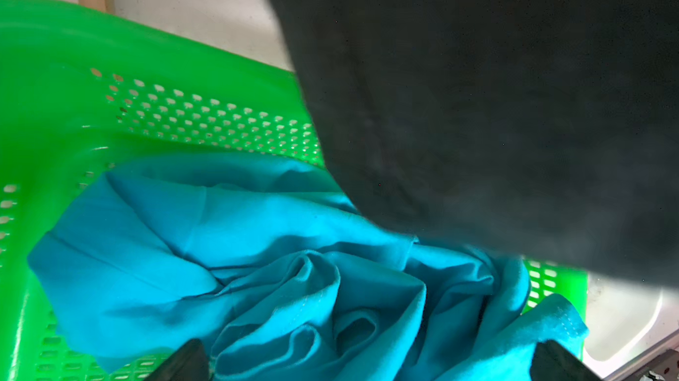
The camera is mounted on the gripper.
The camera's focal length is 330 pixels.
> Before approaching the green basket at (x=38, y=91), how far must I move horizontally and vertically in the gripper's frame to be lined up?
left: 12.5 cm, up: 5.7 cm
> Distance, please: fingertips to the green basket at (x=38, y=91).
approx 15.1 cm
